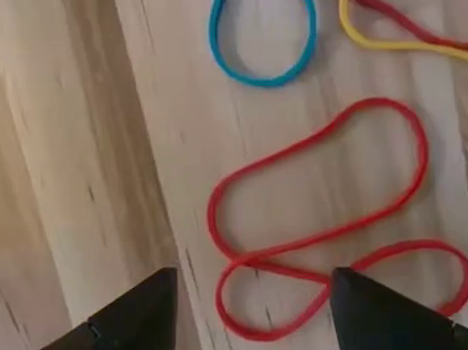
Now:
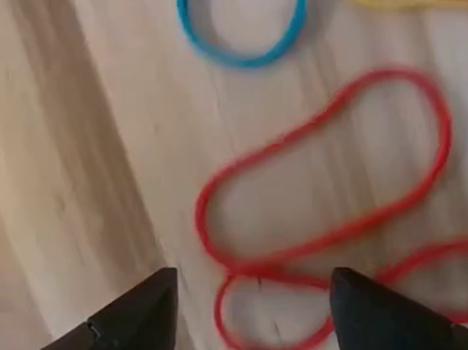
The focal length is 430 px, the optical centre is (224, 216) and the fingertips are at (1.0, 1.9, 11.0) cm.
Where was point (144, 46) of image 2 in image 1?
[178, 59]
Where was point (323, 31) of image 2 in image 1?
[327, 63]
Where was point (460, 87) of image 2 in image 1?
[438, 119]
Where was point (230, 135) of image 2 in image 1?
[244, 145]
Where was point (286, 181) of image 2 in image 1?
[287, 186]
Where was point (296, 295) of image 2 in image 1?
[289, 283]
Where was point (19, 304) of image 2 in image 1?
[43, 278]
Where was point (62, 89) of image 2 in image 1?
[104, 93]
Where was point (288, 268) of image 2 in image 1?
[284, 260]
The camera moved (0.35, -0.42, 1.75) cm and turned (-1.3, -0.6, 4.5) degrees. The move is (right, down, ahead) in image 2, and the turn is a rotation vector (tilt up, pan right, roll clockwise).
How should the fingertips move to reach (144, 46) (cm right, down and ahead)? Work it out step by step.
Match in image 1: (178, 59)
Lens distortion: small
Corrected for the turn = (178, 59) rotated by (1.3, 0.6, -4.5) degrees = (170, 52)
Shift in x = 170 - 144 = 26 px
Pixels from centre = 170 - 224 = -54 px
Depth = (focal length × move right - pixels from centre × move ahead) / shift = (430 × 0.35 - (-54) × 1.75) / 26 = (150.5 - (-94.5)) / 26 = 245 / 26 = 9.4 cm
Right of the camera = (x - centre x) × depth / focal length = (144 - 224) × 9.4 / 430 = -1.7 cm
Down from the camera = (y - centre y) × depth / focal length = (46 - 216) × 9.4 / 430 = -3.7 cm
From the fingertips = (right, down, depth) - fingertips = (-1.7, -3.7, 9.4) - (1.0, 1.9, 11.0) = (-2.7, -5.6, -1.6) cm
Between the fingers? no
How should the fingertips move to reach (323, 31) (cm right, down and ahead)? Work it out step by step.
Match in image 1: (327, 63)
Lens distortion: small
Corrected for the turn = (327, 63) rotated by (1.3, 0.6, -4.5) degrees = (320, 44)
Shift in y = 44 - 31 = 13 px
Pixels from centre = 44 - 216 = -172 px
Depth = (focal length × move down - pixels from centre × move ahead) / shift = (430 × (-0.42) - (-172) × 1.75) / 13 = (-180.6 - (-301)) / 13 = 120.4 / 13 = 9.3 cm
Right of the camera = (x - centre x) × depth / focal length = (323 - 224) × 9.3 / 430 = 2.1 cm
Down from the camera = (y - centre y) × depth / focal length = (31 - 216) × 9.3 / 430 = -4.0 cm
From the fingertips = (right, down, depth) - fingertips = (2.1, -4.0, 9.3) - (1.0, 1.9, 11.0) = (1.1, -5.9, -1.7) cm
Between the fingers? no
